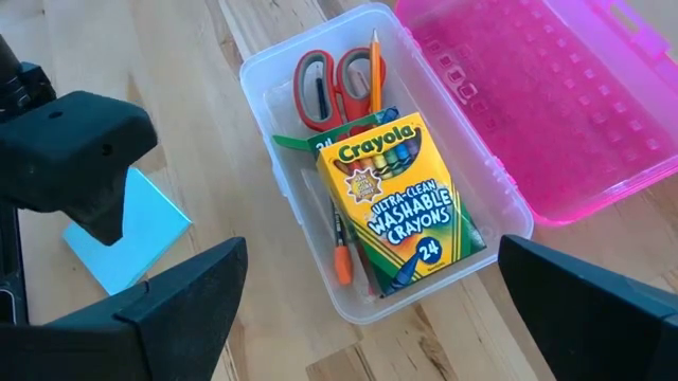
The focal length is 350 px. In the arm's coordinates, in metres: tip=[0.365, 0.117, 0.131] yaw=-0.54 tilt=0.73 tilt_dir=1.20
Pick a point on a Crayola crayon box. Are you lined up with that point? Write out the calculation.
Crayola crayon box: pixel (385, 174)
Going straight down, the gripper lands at: (388, 281)
Offset right in the image ≈ 0.002 m
Offset up in the image ≈ 0.062 m
Image right, in the arm's axes = (cos(yaw), sin(yaw)) = (cos(-0.54), sin(-0.54)) = (0.858, -0.514)
Image up, in the arm's axes = (-sin(yaw), cos(yaw)) = (0.514, 0.858)
Move = offset right × image right + offset up × image up = 0.002 × (0.858, -0.514) + 0.062 × (0.514, 0.858) = (0.034, 0.052) m
Goal = tip + move = (0.365, 0.117) + (0.034, 0.052) = (0.399, 0.169) m
Distance to move = √(0.034² + 0.052²) = 0.062 m
Lined up (within 0.02 m)? 0.062 ≥ 0.02, so no
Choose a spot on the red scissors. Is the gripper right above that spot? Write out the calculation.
Red scissors: pixel (356, 102)
Going straight down, the gripper lands at: (388, 281)
Offset right in the image ≈ -0.018 m
Offset up in the image ≈ 0.133 m
Image right, in the arm's axes = (cos(yaw), sin(yaw)) = (cos(-0.54), sin(-0.54)) = (0.858, -0.514)
Image up, in the arm's axes = (-sin(yaw), cos(yaw)) = (0.514, 0.858)
Move = offset right × image right + offset up × image up = -0.018 × (0.858, -0.514) + 0.133 × (0.514, 0.858) = (0.053, 0.123) m
Goal = tip + move = (0.365, 0.117) + (0.053, 0.123) = (0.418, 0.240) m
Distance to move = √(0.053² + 0.123²) = 0.134 m
Lined up (within 0.02 m)? 0.134 ≥ 0.02, so no
